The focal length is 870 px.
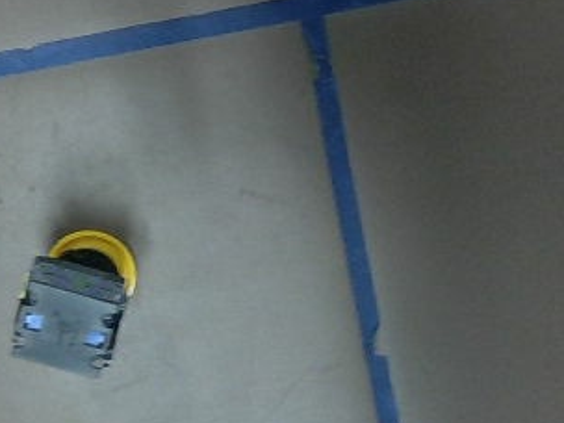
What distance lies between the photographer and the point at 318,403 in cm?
40.7

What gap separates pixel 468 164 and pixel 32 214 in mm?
192

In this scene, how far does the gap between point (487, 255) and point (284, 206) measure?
9.5 centimetres

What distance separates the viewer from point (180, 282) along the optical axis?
0.389 meters

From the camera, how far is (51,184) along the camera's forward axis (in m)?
0.374

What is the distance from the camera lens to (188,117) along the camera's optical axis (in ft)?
1.218

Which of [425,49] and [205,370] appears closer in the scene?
[425,49]

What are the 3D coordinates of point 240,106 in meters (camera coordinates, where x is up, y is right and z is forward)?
(0.045, -0.018, 0.372)

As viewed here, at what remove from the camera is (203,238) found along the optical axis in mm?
385

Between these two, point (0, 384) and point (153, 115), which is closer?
point (153, 115)

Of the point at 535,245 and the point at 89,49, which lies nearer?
the point at 89,49

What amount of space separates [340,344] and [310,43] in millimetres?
137

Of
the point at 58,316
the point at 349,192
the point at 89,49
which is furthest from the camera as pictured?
the point at 349,192

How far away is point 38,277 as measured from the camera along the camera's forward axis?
322mm

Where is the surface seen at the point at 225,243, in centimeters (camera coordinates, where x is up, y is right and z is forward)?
(-1.4, -2.5, 38.6)

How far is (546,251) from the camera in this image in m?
0.397

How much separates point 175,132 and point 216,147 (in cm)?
1.9

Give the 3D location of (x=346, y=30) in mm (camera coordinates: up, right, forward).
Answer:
(76, 27, 367)

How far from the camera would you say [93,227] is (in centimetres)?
38.0

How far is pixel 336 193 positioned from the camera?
0.384 meters

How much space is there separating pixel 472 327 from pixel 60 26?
0.227 meters

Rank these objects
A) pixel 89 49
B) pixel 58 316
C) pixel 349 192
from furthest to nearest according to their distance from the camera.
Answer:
1. pixel 349 192
2. pixel 89 49
3. pixel 58 316

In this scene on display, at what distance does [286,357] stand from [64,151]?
137mm
